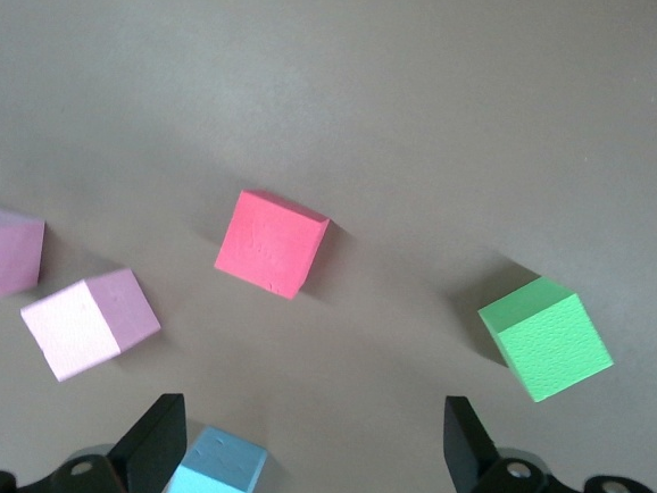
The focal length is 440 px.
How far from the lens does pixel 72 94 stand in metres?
0.378

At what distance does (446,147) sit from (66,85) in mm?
321

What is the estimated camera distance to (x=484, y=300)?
364 mm

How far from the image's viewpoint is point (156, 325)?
1.285 ft

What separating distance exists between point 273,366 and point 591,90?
0.345 meters

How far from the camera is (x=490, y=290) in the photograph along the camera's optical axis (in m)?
0.362

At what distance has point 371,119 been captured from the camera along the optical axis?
0.355 meters

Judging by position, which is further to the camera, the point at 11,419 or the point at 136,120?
the point at 11,419

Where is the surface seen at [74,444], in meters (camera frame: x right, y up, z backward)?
(-0.243, -0.190, -0.423)

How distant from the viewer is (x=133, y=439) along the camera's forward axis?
0.393 feet

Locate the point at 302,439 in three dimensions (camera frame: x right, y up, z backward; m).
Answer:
(-0.023, -0.175, -0.397)

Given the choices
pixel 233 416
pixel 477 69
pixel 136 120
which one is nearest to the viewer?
pixel 477 69

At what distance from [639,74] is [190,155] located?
14.21 inches

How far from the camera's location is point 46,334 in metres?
0.341

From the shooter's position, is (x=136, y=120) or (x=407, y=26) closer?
(x=407, y=26)

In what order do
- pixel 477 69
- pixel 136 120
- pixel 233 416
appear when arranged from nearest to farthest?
pixel 477 69 < pixel 136 120 < pixel 233 416

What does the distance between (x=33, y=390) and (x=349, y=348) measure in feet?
0.995

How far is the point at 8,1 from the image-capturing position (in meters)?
0.373

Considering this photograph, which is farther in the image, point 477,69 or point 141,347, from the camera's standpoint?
point 141,347

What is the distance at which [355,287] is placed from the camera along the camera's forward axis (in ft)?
1.227

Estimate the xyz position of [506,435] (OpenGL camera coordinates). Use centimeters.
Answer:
(15.6, -16.6, -37.7)

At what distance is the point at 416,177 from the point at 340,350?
161mm

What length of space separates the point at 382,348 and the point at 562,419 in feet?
0.551
